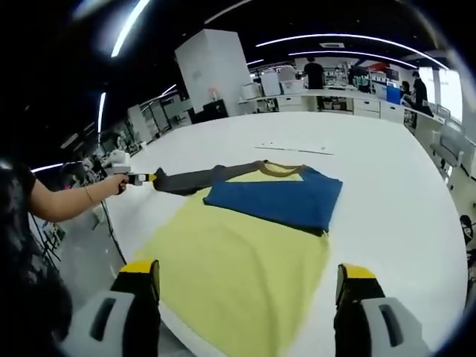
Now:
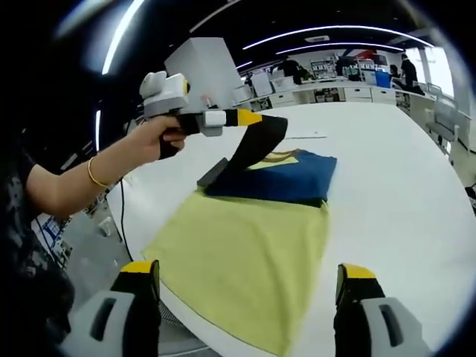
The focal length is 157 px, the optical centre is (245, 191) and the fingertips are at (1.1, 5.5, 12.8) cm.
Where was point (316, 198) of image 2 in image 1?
[317, 228]
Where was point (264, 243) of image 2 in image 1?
[260, 267]
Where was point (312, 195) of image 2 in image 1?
[313, 223]
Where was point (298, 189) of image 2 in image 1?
[301, 213]
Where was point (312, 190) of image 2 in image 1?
[314, 216]
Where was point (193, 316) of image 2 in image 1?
[184, 329]
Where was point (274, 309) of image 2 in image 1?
[264, 333]
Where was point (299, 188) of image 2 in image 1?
[301, 212]
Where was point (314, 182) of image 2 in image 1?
[318, 208]
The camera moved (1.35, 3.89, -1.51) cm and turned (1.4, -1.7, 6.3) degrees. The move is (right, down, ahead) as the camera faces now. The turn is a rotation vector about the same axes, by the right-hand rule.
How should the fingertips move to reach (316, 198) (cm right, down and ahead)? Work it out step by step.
Match in image 1: (317, 228)
Lens distortion: too large to triangulate
Estimated depth ≈ 25.2 cm
Right of the camera ≈ 12.3 cm
Down from the camera ≈ 1.4 cm
From the fingertips = (right, down, depth) − fingertips = (12.3, 1.4, 25.2) − (1.1, 5.5, 12.8) = (11.2, -4.1, 12.4) cm
Would closing now pinch that exact spot? no
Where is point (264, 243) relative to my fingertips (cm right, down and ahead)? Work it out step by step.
Match in image 1: (260, 267)
Lens distortion: too large to triangulate
Estimated depth ≈ 23.1 cm
Right of the camera ≈ 2.9 cm
Down from the camera ≈ 8.1 cm
From the fingertips = (right, down, depth) − fingertips = (2.9, 8.1, 23.1) − (1.1, 5.5, 12.8) = (1.8, 2.6, 10.3) cm
Would closing now pinch that exact spot? no
